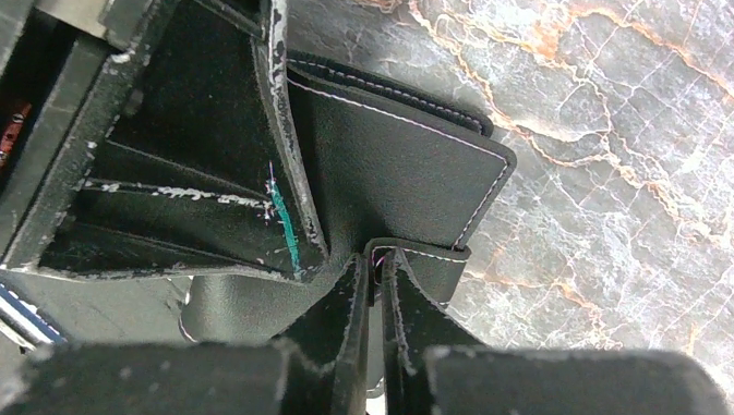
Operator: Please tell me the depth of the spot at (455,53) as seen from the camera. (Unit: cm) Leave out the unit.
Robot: 14.9
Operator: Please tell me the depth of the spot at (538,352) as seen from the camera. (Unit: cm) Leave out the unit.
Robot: 3.4
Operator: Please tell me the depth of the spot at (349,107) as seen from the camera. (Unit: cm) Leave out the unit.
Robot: 12.9
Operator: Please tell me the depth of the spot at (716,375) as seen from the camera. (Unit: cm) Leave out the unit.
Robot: 17.8
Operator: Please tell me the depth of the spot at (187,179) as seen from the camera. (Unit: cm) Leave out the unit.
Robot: 10.5
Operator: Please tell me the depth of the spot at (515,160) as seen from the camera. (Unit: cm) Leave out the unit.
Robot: 14.4
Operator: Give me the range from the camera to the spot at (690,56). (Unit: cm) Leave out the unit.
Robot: 14.6
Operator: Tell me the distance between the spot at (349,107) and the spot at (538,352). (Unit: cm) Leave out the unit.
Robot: 10.4
